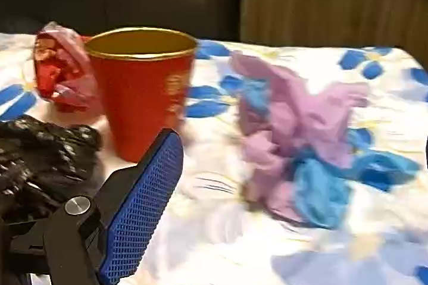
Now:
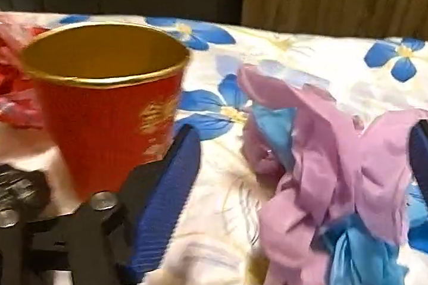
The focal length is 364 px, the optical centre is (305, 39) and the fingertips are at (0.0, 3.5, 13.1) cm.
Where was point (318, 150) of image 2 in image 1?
[282, 100]
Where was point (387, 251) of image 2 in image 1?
[334, 172]
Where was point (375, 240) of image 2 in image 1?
[325, 164]
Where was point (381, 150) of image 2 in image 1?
[325, 102]
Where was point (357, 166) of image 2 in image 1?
[308, 111]
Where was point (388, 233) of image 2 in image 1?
[333, 158]
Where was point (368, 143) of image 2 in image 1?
[319, 99]
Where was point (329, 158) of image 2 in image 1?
[289, 104]
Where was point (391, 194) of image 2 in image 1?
[335, 131]
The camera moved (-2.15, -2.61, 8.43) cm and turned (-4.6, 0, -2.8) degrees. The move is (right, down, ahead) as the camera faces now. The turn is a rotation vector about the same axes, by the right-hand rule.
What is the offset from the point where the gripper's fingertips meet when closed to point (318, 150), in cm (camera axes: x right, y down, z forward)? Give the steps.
In image 1: (282, 100)
Lens distortion: small
Corrected for the turn = (282, 100) rotated by (4.6, 0, 2.8) degrees = (280, 69)
Parallax in y = 69 - 150 = -81 px
Pixels from centre = 69 - 39 = 30 px
Depth = (focal length * move down - pixels from centre * move ahead) / parallax = (364 * (-2.61) - 30 * 8.43) / (-81) = (-950.04 - 252.9) / (-81) = -1202.94 / (-81) = 14.9 cm
Right of the camera ~ 0.5 cm
Down from the camera ~ 4.7 cm
Offset = (right, down, depth) - fingertips = (0.5, 4.7, 14.9) - (0.0, 3.5, 13.1) = (0.5, 1.2, 1.8) cm
Is that point where the fingertips would close? maybe
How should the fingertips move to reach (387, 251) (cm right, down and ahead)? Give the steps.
In image 1: (334, 172)
Lens distortion: too large to triangulate
Depth ~ 13.8 cm
Right of the camera ~ 3.6 cm
Down from the camera ~ 9.4 cm
Offset = (right, down, depth) - fingertips = (3.6, 9.4, 13.8) - (0.0, 3.5, 13.1) = (3.6, 5.9, 0.7) cm
Is that point where the fingertips would close? no
